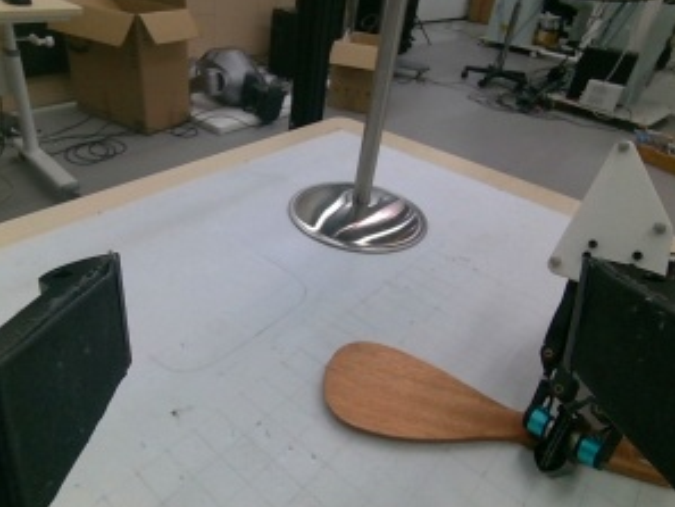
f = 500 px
Of the two, the paddle @ column 407, row 394 and the surface at column 244, row 503, the one nearest the camera is the surface at column 244, row 503.
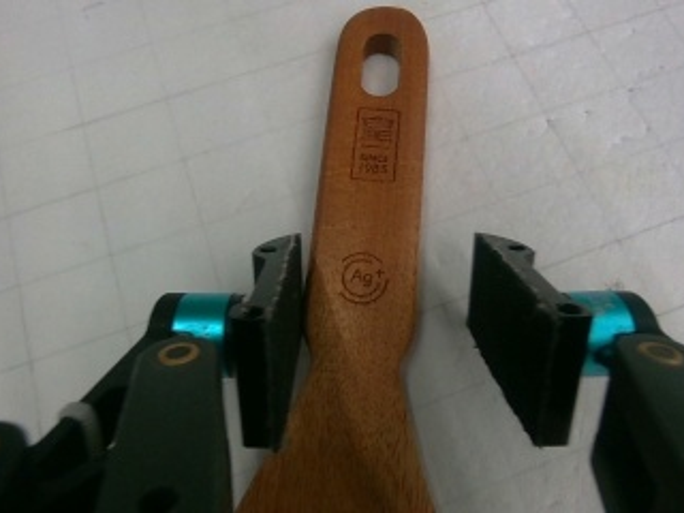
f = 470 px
Of the two, the wooden spatula @ column 368, row 321 and the gridded counter @ column 80, row 161, the one nearest the camera is the wooden spatula.
